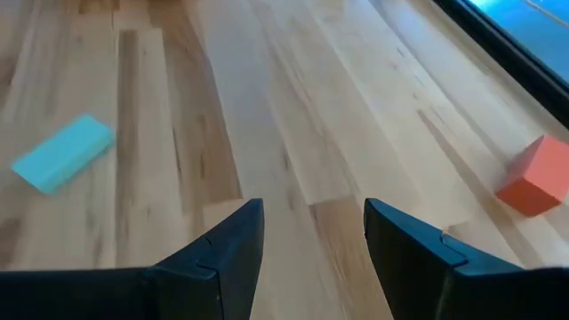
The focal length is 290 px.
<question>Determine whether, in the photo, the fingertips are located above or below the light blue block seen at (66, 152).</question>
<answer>In the photo, the fingertips are below the light blue block seen at (66, 152).</answer>
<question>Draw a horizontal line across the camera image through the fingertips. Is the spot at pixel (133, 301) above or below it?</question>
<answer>The spot at pixel (133, 301) appears below the fingertips in the camera image.</answer>
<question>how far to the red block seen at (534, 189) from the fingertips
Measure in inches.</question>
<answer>Measured from the fingertips, the red block seen at (534, 189) is 7.6 in away.</answer>
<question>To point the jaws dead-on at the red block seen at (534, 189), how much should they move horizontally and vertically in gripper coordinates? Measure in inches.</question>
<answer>To center the red block seen at (534, 189) on the tool axis, the gripper moves 6.5 in to the right and 1.4 in down.</answer>
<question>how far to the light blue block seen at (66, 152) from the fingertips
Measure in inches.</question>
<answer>Measured from the fingertips, the light blue block seen at (66, 152) is 7.9 in away.</answer>
